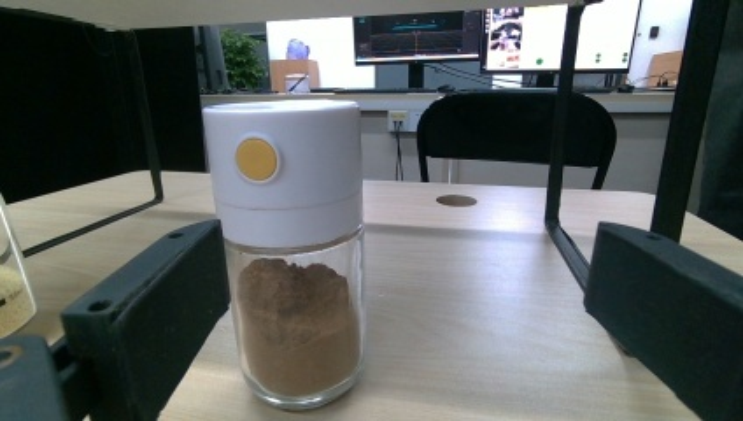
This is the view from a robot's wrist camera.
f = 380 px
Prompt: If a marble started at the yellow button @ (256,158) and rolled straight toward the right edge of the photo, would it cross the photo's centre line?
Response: yes

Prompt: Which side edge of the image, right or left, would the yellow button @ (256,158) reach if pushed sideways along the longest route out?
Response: right

